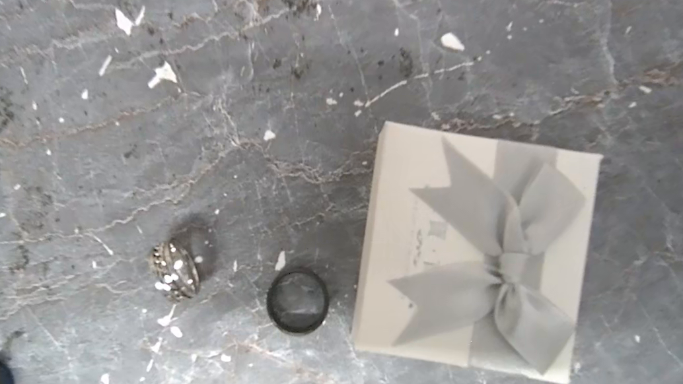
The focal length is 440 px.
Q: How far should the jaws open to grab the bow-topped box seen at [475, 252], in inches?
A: 3.0 in
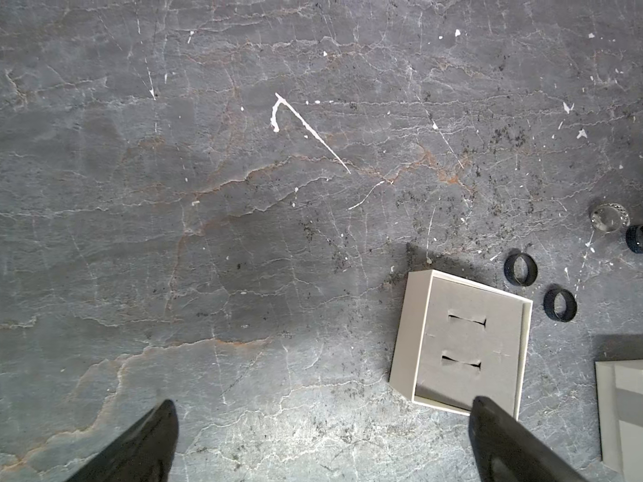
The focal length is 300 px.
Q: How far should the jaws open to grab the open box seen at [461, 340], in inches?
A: 3.1 in
